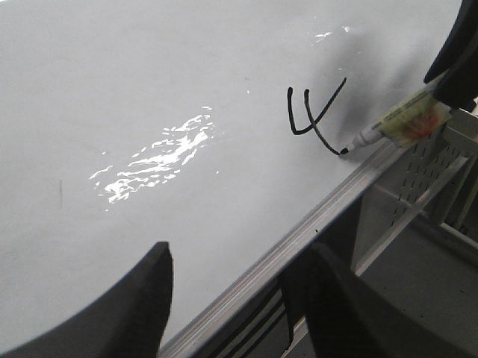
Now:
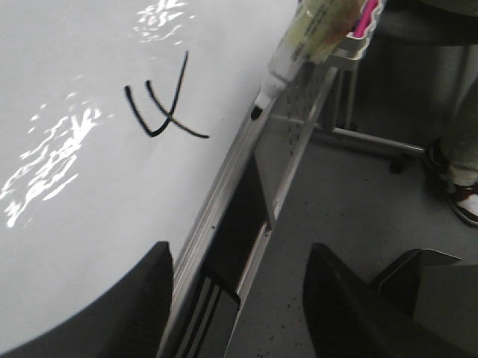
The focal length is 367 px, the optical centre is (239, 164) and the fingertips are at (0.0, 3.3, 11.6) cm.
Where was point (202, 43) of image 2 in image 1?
[360, 77]
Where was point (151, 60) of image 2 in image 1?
[316, 74]
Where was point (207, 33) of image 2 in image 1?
[366, 70]
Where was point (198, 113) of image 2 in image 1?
[336, 131]
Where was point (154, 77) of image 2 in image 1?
[314, 88]
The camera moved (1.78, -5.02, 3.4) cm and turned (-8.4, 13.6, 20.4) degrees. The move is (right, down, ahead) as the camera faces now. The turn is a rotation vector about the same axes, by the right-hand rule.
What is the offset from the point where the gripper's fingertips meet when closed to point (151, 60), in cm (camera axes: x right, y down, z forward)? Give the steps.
Match in image 1: (316, 74)
Lens distortion: small
Without the rotation = (316, 74) rotated by (8.4, -13.6, -20.4) degrees = (184, 10)
Disparity in y = 10 − 60 = -50 px
Pixels from centre = 10 − 164 = -154 px
Depth = (focal length × move down − pixels from centre × move ahead) ÷ disparity = (367 × (-5.02) − (-154) × 3.4) ÷ (-50) = (-1842.34 − (-523.6)) ÷ (-50) = -1318.74 ÷ (-50) = 26.4 cm
Right of the camera ≈ -6.2 cm
Down from the camera ≈ -7.4 cm
Offset = (right, down, depth) − fingertips = (-6.2, -7.4, 26.4) − (0.0, 3.3, 11.6) = (-6.2, -10.7, 14.8) cm
Between the fingers? no
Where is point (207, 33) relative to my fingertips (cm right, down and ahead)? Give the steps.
Match in image 1: (366, 70)
Lens distortion: small
Without the rotation = (366, 70) rotated by (8.4, -13.6, -20.4) degrees = (230, -8)
Disparity in y = -8 − 33 = -41 px
Pixels from centre = -8 − 164 = -172 px
Depth = (focal length × move down − pixels from centre × move ahead) ÷ disparity = (367 × (-5.02) − (-172) × 3.4) ÷ (-41) = (-1842.34 − (-584.8)) ÷ (-41) = -1257.54 ÷ (-41) = 30.7 cm
Right of the camera = (x − centre x) × depth ÷ focal length = (207 − 239) × 30.7 ÷ 367 = -2.7 cm
Down from the camera = (y − centre y) × depth ÷ focal length = (33 − 164) × 30.7 ÷ 367 = -11.0 cm
Offset = (right, down, depth) − fingertips = (-2.7, -11.0, 30.7) − (0.0, 3.3, 11.6) = (-2.7, -14.3, 19.1) cm
Between the fingers? no
